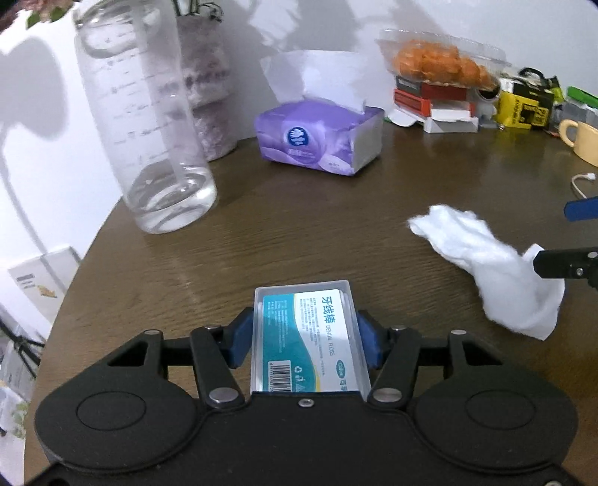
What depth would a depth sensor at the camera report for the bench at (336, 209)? 26.7 centimetres.
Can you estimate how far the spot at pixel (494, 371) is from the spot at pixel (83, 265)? 35.6 centimetres.
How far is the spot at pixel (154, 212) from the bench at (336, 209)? 18.4 centimetres.
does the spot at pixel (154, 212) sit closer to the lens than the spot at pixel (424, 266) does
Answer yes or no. No.
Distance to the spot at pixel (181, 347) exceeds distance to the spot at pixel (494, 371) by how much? 3.3 centimetres.
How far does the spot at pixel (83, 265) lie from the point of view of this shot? 24.3 centimetres.
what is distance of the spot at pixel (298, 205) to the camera 27.8 centimetres.
